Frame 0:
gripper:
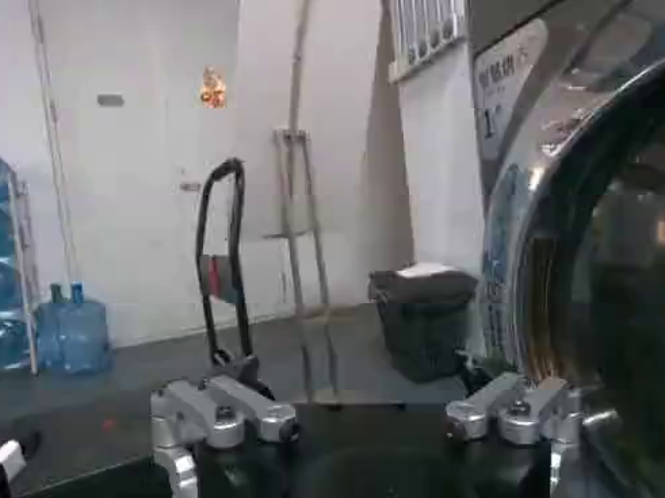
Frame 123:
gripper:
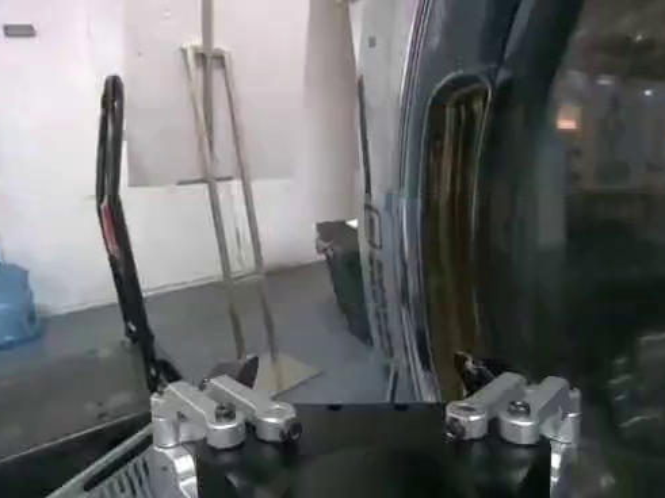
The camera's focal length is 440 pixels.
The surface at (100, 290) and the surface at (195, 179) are 1.73m apart.
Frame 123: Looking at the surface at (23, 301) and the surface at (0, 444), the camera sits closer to the surface at (0, 444).
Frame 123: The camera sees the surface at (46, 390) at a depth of 1.06m.
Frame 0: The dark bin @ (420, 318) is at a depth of 1.73m.
